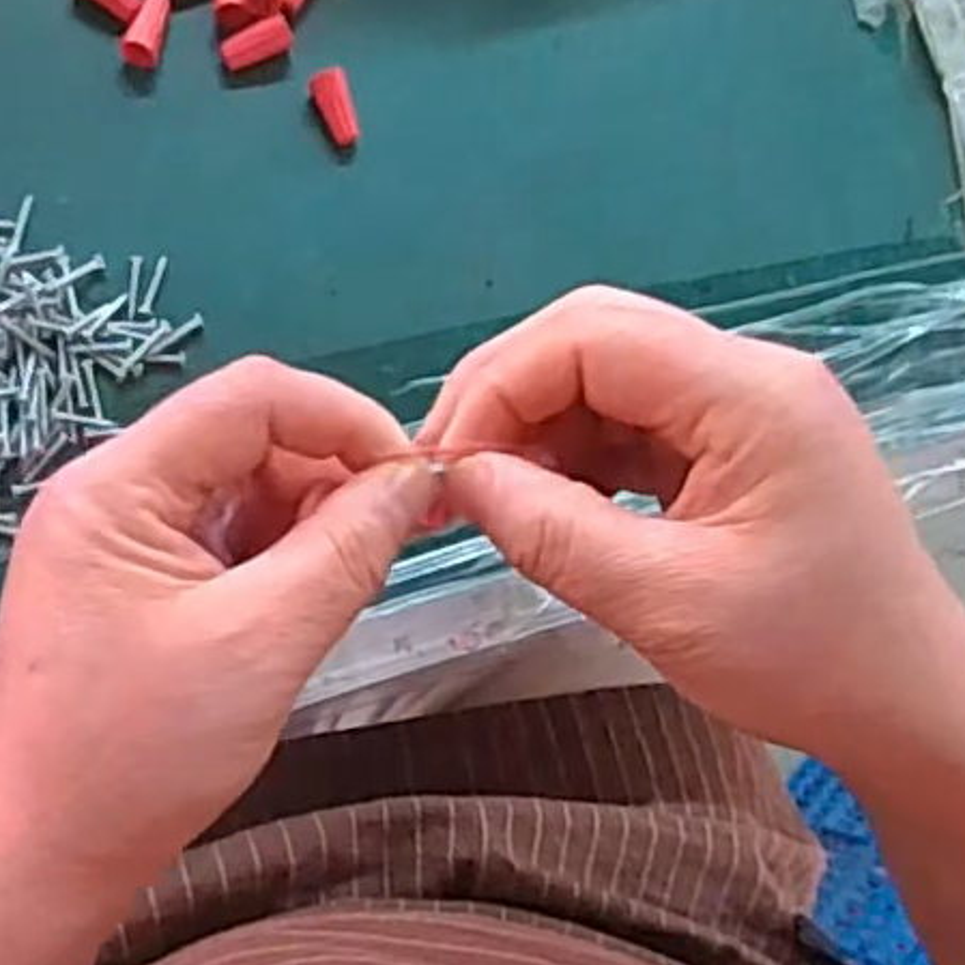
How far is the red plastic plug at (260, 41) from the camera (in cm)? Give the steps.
Edges: (220, 63), (292, 30)
Actual size ≈ 2.5 cm
Size in pixels = √((292 − 220)² + (63 − 30)²) = 79 px
Focal length ≈ 1250 px
Depth = focal length × actual size ÷ size in pixels = 1250 × 2.5 ÷ 79 = 39.6 cm
